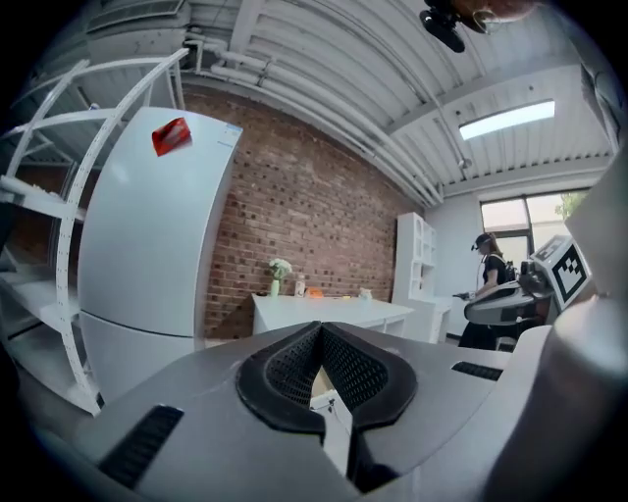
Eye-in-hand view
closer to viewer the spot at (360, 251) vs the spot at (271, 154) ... the spot at (271, 154)
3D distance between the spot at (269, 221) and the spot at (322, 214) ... 0.515 m
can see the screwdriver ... no
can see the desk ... yes
